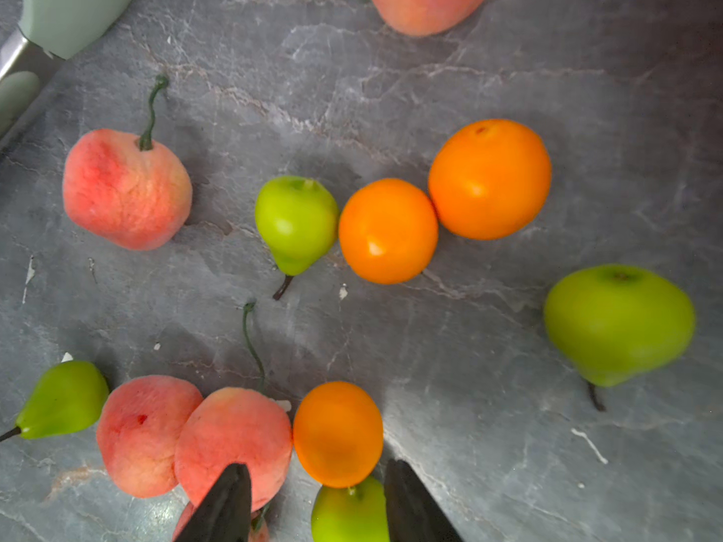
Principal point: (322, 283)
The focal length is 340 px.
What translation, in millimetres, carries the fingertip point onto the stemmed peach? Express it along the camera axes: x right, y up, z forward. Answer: (-62, 81, 19)
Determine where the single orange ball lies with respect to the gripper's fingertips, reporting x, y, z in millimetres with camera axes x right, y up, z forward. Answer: (8, 5, 18)
